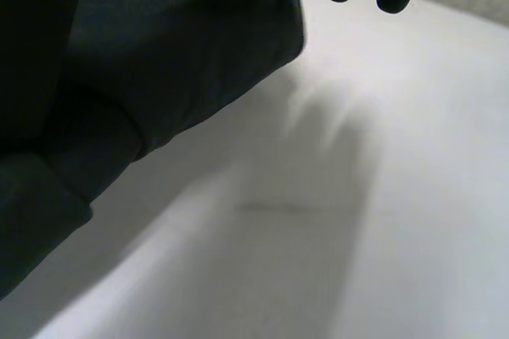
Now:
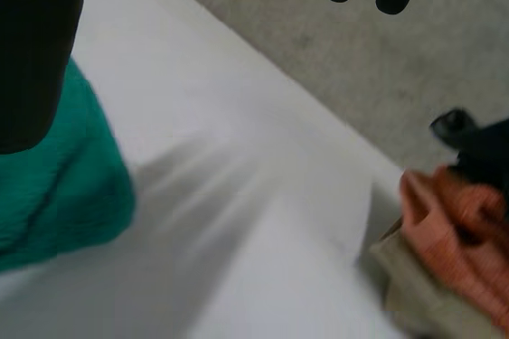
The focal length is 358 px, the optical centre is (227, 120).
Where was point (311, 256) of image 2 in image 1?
out of view
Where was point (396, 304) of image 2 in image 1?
out of view
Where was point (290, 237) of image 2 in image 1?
out of view
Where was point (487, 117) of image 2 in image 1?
out of view
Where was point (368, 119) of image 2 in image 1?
out of view
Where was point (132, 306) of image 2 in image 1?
out of view
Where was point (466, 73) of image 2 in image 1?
out of view
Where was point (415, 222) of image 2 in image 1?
out of view
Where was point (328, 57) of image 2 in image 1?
out of view
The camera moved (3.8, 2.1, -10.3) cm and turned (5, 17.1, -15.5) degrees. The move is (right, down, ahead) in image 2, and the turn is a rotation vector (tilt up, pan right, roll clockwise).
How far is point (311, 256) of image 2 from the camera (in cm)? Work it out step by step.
Match in image 1: out of view, so can't triangulate
Estimated depth ≈ 29.6 cm
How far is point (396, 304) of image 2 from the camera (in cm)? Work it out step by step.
Match in image 1: out of view, so can't triangulate
Estimated depth ≈ 29.0 cm
